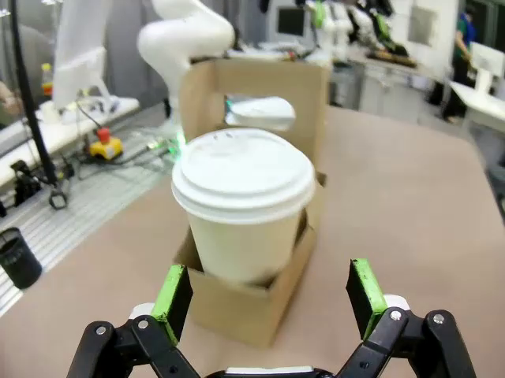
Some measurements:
**Question:** Can you tell how far the brown cardboard carrier at column 245, row 313 is from the camera? No need to be exact.
**Answer:** 21 cm, roughly.

**Question:** For my lab report, what is the width of the tall white paper cup at column 245, row 184? No need to be exact.
**Answer:** roughly 8 cm

**Question:** Q: distance between the brown cardboard carrier at column 245, row 313 and the tall white paper cup at column 245, row 184? No need to be exact.
**Answer:** About 12 cm.

**Question:** camera to the tall white paper cup at column 245, row 184 distance pls
No need to be exact.
**Answer:** Its depth is about 15 cm.

